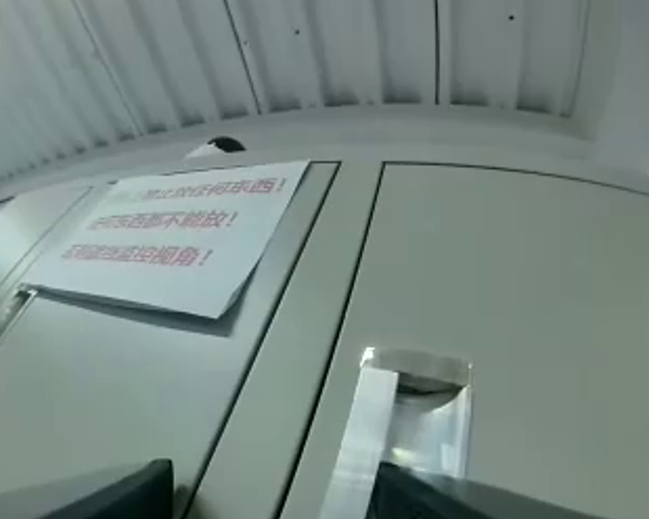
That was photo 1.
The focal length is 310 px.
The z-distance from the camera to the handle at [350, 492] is 8.5 cm.
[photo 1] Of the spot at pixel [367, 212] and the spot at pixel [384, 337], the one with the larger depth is the spot at pixel [367, 212].
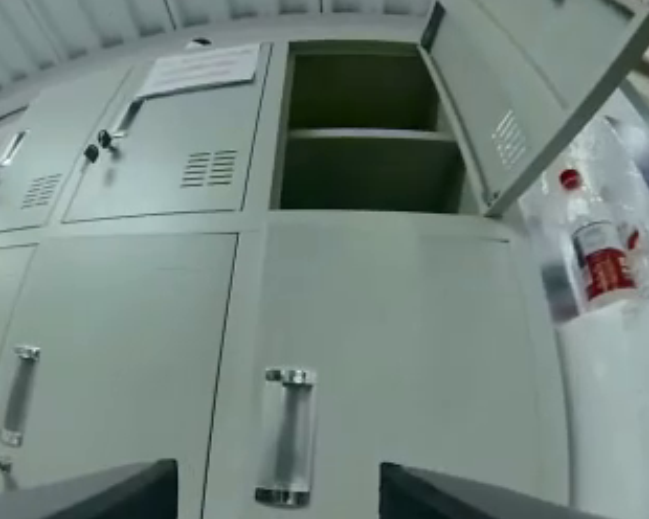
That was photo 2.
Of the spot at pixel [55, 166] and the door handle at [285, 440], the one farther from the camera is the spot at pixel [55, 166].
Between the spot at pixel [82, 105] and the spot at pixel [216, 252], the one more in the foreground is the spot at pixel [216, 252].
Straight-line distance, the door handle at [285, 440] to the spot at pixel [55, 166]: 54.2 cm.
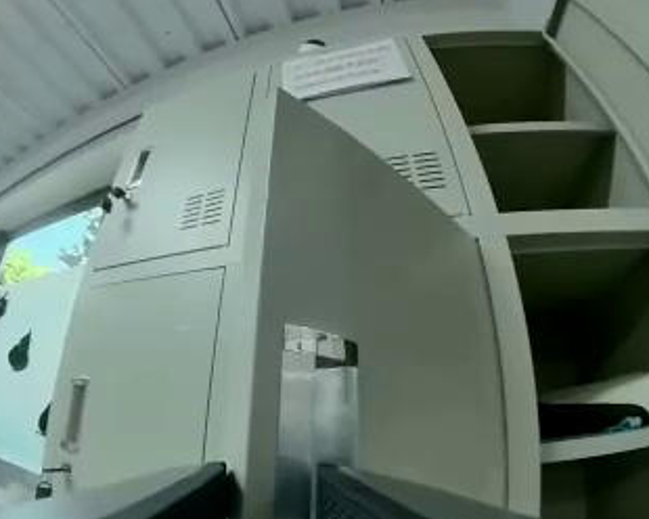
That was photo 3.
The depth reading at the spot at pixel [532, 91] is 61.7 cm.
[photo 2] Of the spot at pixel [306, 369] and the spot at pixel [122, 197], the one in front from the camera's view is the spot at pixel [306, 369].
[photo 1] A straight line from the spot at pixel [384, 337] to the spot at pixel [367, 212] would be 8.7 cm long.
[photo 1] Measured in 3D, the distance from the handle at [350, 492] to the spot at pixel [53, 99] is 233.9 cm.
